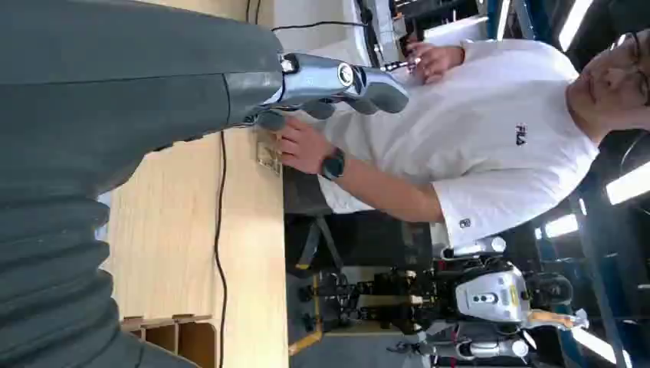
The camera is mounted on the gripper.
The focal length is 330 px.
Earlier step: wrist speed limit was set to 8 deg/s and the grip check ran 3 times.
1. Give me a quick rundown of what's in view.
The view is turned sideways, with a dark grey robot arm and hand reaching over a light wooden table. A person in a white T-shirt stands at the table holding a small thin object, and a black cable runs across the tabletop. Behind them there's a white and black robot and some bright ceiling lights.
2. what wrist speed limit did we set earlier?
The wrist speed limit was set to 8 deg/s.
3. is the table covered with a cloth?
No, it's bare.
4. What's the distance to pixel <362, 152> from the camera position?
81.4 cm, roughly.
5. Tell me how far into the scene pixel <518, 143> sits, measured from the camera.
66.1 cm, roughly.
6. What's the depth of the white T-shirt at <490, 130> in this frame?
68.0 cm from the camera.
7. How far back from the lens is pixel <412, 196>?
The camera is 66.5 cm from pixel <412, 196>.
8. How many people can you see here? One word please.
One
